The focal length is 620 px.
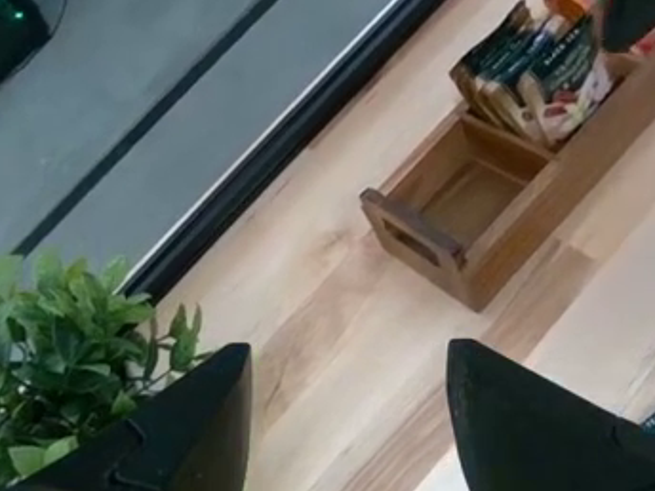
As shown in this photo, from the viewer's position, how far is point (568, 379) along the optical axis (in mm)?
322

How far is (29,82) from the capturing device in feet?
8.039

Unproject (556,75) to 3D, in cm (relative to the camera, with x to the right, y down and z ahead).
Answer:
(12.3, -9.2, 34.2)

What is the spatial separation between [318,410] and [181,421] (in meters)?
0.298

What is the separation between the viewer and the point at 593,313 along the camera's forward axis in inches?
13.20

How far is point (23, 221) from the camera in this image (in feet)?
6.668

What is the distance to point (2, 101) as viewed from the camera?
2.457 meters

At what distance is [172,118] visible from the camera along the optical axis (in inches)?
78.92

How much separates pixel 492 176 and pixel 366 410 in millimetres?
164

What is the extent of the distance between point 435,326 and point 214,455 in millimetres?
297

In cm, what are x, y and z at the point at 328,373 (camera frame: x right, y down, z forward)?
(0.0, 7.8, 37.1)

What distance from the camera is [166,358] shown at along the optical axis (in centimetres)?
32.8

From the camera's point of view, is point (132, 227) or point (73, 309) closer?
point (73, 309)

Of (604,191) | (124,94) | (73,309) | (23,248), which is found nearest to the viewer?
(73,309)

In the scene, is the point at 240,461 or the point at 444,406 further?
the point at 444,406

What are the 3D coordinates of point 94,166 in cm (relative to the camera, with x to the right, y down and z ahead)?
(-78.2, -26.4, 203.6)

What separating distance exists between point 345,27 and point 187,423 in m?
1.952

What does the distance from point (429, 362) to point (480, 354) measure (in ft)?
0.856

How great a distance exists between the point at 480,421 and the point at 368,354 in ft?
0.920

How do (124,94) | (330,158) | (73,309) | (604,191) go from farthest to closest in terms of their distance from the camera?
1. (124,94)
2. (330,158)
3. (604,191)
4. (73,309)

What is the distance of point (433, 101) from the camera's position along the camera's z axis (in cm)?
45.4

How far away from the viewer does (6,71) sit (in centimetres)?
250.2
